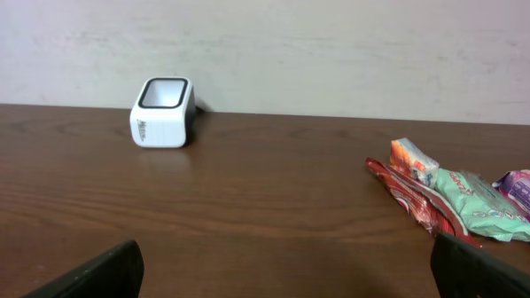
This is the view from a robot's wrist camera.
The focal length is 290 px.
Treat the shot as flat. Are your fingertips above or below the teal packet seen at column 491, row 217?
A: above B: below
B
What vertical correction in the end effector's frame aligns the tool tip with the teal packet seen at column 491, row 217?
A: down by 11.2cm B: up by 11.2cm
A
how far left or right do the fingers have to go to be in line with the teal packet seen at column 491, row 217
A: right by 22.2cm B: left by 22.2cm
A
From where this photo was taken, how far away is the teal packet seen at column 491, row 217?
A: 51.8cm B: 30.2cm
B
